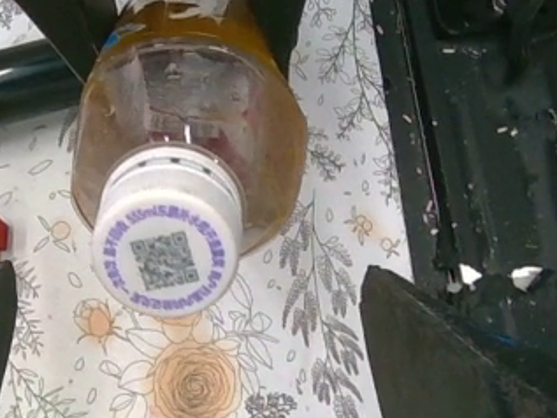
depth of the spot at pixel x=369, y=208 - 0.346 m
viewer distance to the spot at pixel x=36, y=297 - 0.318 m
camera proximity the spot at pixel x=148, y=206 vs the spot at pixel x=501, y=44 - the spot at pixel x=148, y=206
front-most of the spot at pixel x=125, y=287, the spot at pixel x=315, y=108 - the spot at pixel x=125, y=287
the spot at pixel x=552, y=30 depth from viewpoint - 0.378 m
